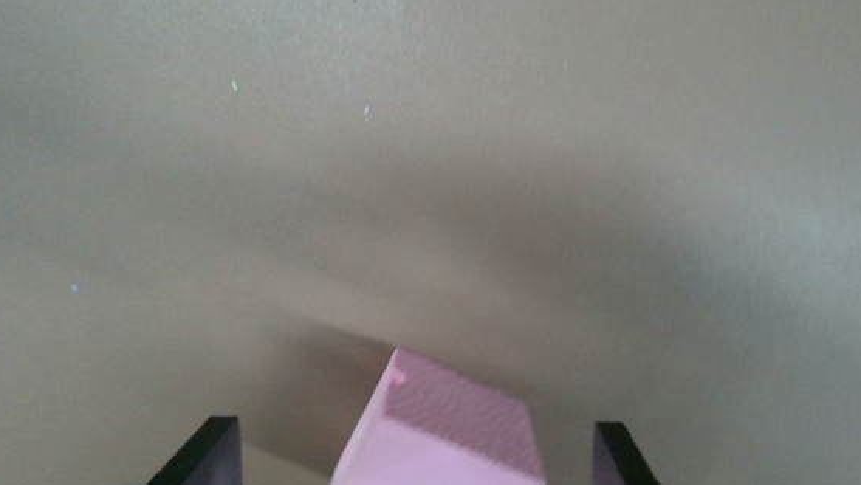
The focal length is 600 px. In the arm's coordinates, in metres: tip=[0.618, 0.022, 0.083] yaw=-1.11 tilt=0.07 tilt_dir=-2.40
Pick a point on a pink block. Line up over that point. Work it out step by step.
Pink block: at (439, 482)
Where the gripper would land: (426, 343)
Gap right in the image ~ 0.005 m
Gap up in the image ~ -0.028 m
Image right, in the arm's axes = (cos(yaw), sin(yaw)) = (cos(-1.11), sin(-1.11)) = (0.445, -0.896)
Image up, in the arm's axes = (-sin(yaw), cos(yaw)) = (0.896, 0.445)
Move = gap right * image right + gap up * image up = 0.005 * (0.445, -0.896) + (-0.028) * (0.896, 0.445) = (-0.023, -0.017) m
Target = tip + move = (0.618, 0.022) + (-0.023, -0.017) = (0.595, 0.005) m
Length of the move = sqrt((-0.023)**2 + (-0.017)**2) = 0.029 m
Already lined up (within 0.02 m)? 0.029 >= 0.02, so no
